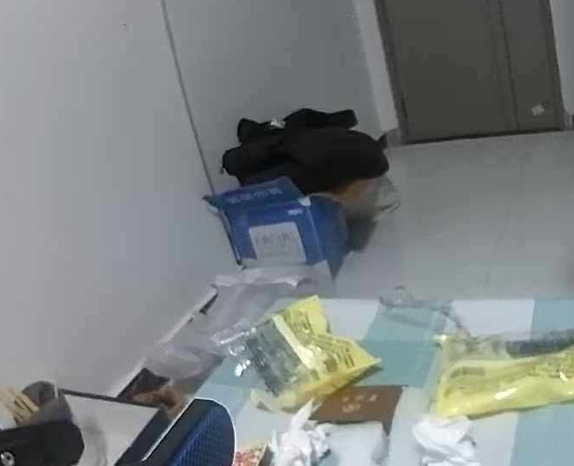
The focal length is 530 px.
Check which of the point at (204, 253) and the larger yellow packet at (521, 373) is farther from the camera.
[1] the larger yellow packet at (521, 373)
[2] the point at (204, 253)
2
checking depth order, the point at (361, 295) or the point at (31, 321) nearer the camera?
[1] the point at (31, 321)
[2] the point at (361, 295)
1
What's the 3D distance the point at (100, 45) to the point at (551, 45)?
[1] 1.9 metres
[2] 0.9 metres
1
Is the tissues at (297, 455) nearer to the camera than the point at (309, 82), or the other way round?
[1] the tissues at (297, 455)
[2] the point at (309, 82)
1
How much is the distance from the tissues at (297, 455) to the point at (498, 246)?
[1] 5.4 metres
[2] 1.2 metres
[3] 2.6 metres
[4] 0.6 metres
2
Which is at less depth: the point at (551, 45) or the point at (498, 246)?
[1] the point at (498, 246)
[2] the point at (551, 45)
1
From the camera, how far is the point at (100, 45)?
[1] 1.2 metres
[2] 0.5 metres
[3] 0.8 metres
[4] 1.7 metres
1
